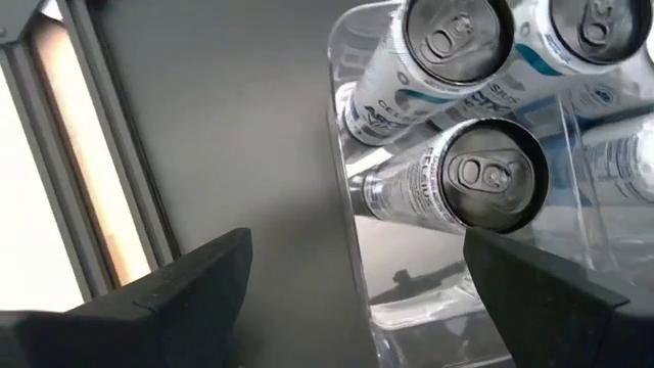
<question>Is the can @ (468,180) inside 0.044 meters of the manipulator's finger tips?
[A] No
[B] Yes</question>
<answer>A</answer>
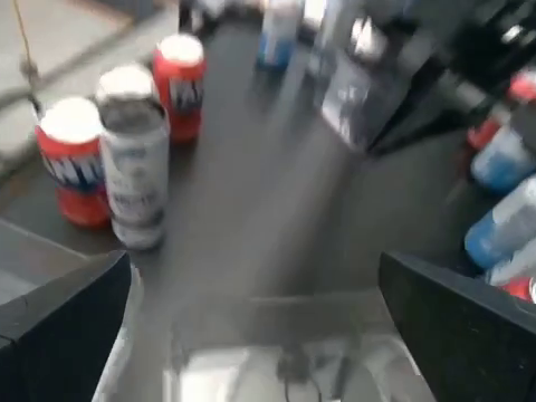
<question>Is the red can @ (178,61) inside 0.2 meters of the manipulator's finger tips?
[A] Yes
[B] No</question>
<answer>B</answer>
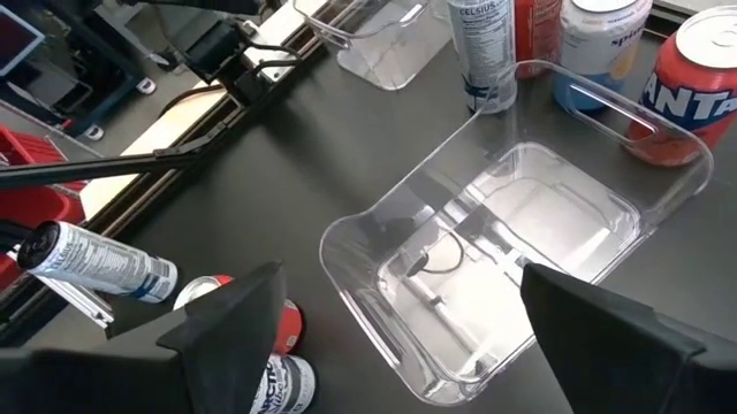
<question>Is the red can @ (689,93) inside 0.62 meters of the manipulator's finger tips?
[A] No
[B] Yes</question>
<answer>B</answer>
